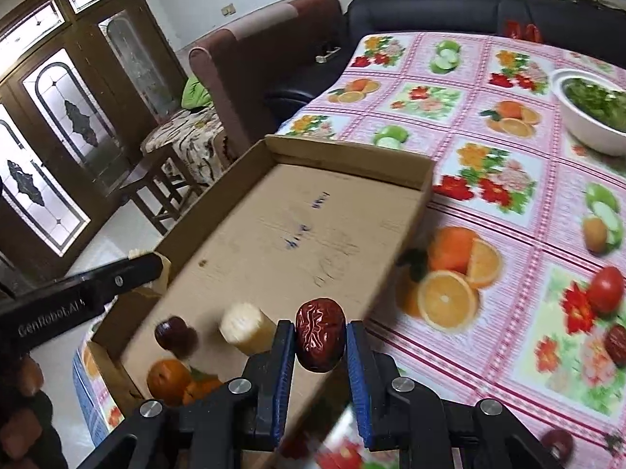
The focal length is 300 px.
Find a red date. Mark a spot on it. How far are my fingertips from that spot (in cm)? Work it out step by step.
Where the fingertips would meet: pixel (320, 334), depth: about 12.9 cm
Red date: pixel (320, 335), depth: about 11.3 cm
Ahead = object depth - fingertip depth = 11.3 - 12.9 = -1.6 cm
Right of the fingertips: about 0.0 cm
Down from the fingertips: about -0.4 cm
Straight-line distance = sqrt(ahead^2 + right^2 + down^2) = sqrt((-1.6)^2 + 0.0^2 + (-0.4)^2) = 1.6 cm
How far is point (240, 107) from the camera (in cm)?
121.1
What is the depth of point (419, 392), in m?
0.070
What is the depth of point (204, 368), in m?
0.206
